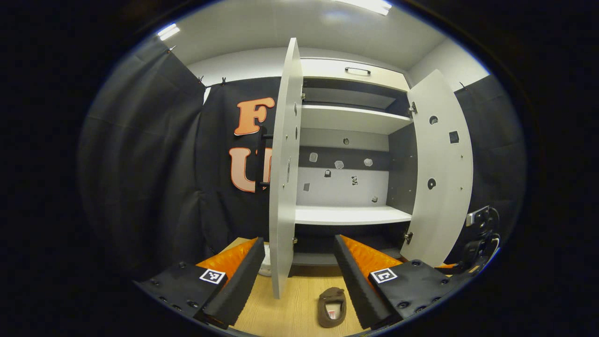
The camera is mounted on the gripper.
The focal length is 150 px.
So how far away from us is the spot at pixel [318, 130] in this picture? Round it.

78 centimeters or so.

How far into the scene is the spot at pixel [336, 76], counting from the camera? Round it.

The depth is 53 centimeters.

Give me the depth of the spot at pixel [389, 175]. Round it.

Around 72 centimeters.

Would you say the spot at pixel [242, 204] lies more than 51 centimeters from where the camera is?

Yes

